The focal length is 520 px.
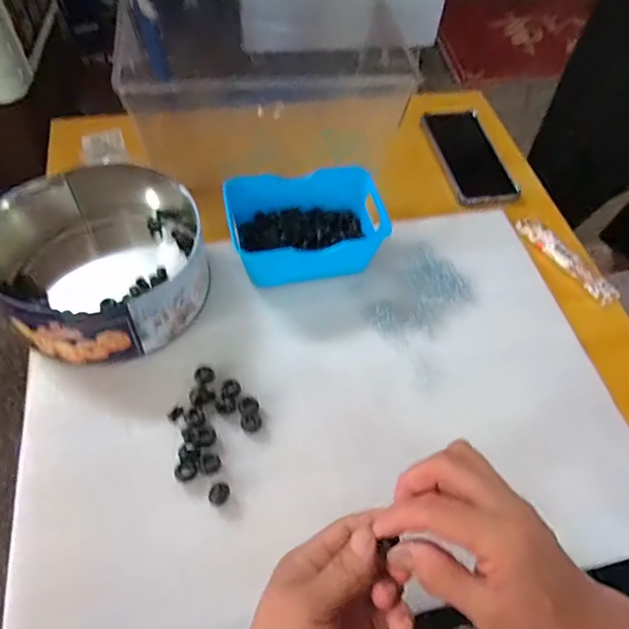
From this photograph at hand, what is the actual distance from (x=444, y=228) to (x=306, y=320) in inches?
7.31

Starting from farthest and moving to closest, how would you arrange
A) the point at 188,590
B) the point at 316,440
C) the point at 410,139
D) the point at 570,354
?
1. the point at 410,139
2. the point at 570,354
3. the point at 316,440
4. the point at 188,590

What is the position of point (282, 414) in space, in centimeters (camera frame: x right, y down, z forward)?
(-2.8, 8.7, 45.1)

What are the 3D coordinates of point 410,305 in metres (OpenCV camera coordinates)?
(0.097, -0.009, 0.518)

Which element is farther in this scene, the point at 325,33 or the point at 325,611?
the point at 325,33

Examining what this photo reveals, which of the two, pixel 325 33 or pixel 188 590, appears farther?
pixel 325 33

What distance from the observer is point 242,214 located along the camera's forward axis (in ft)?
1.728

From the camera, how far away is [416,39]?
1.613 metres

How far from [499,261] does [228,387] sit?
1.019 feet

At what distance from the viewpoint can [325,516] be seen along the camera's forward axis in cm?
40.7

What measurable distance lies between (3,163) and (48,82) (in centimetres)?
20.5

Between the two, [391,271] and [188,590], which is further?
[391,271]

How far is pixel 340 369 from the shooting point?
479mm

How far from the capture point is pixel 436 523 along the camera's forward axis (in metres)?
0.277

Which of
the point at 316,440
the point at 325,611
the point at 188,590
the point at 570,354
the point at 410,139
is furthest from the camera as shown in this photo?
the point at 410,139

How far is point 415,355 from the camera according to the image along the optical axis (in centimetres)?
49.6

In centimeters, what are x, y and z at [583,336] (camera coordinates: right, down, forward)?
(29.4, 2.4, 56.6)

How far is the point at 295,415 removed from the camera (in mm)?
452

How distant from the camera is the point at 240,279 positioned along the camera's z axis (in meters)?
0.524

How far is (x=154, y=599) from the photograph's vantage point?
36.2 centimetres

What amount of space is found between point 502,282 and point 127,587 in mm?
432

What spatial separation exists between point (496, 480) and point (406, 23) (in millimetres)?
1603

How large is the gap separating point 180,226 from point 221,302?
0.372ft
